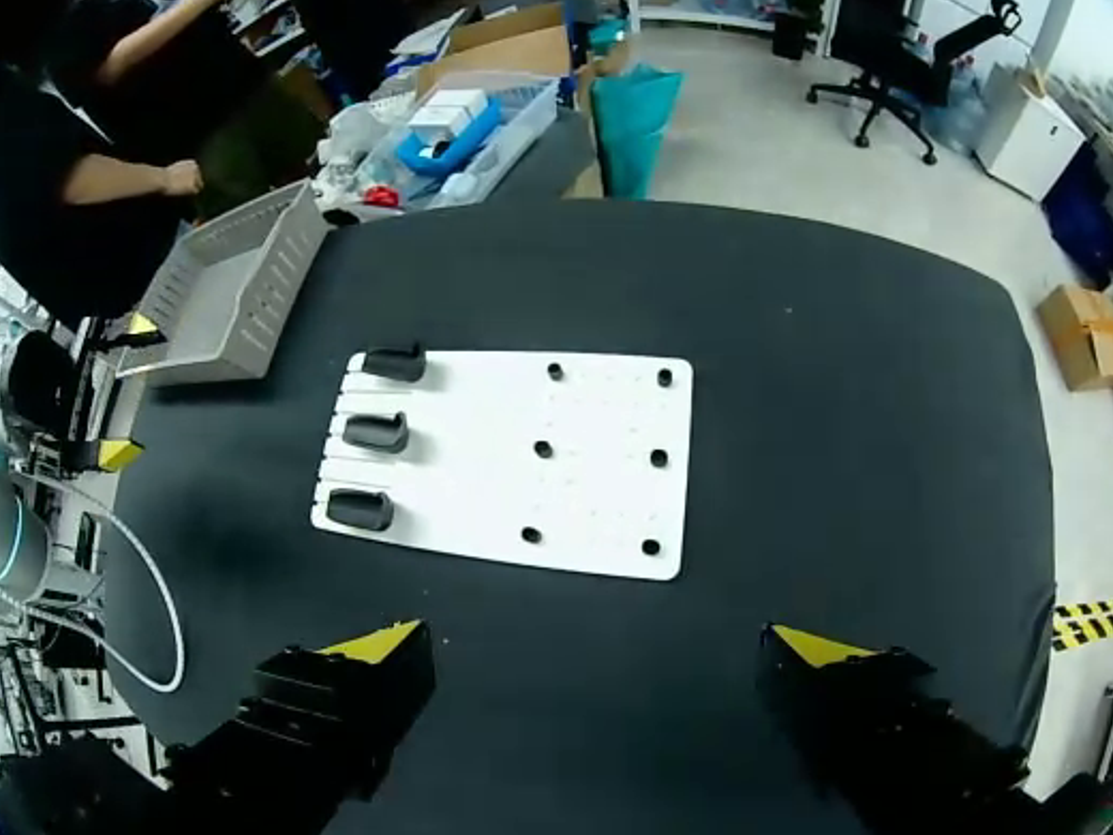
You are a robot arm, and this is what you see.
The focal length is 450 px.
Query: Determine the physical width of the board near column 587, row 444. No need to be exact.
Result: about 0.16 m
Query: Say the depth of the board near column 587, row 444. No need to be exact.
Result: about 0.32 m
